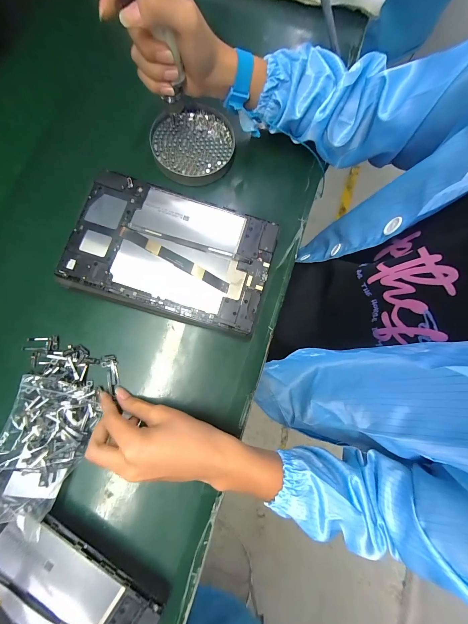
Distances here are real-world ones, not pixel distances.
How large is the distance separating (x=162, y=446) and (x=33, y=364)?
0.19 m

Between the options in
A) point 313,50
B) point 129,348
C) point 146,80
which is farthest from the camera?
point 129,348

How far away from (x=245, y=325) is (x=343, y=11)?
0.57m

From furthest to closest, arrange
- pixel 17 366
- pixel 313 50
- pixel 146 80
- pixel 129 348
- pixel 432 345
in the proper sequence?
pixel 129 348 → pixel 17 366 → pixel 313 50 → pixel 146 80 → pixel 432 345

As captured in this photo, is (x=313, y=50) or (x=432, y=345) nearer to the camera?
(x=432, y=345)

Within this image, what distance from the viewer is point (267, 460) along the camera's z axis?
0.908ft

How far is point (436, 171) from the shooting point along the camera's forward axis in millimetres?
247

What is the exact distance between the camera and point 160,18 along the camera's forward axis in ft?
0.72

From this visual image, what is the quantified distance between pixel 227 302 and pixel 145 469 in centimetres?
18.8

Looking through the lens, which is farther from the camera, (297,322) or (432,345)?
(297,322)

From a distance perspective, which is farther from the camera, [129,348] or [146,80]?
[129,348]

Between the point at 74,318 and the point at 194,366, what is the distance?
0.23 meters

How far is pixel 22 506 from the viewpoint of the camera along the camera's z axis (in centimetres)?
25.0

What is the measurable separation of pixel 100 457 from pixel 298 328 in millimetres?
299

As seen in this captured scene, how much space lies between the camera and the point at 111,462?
0.24 m

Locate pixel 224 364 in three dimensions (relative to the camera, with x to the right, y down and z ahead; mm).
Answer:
(-13, 66, 330)

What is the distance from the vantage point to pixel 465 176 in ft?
0.71

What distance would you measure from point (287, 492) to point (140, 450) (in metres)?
0.15

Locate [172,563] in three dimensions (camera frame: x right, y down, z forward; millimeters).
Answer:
(-68, 275, 287)

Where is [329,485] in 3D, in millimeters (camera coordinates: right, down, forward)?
(94, 173, 270)

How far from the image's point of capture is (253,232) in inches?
13.15

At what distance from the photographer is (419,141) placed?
31.6 centimetres

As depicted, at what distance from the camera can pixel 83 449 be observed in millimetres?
282
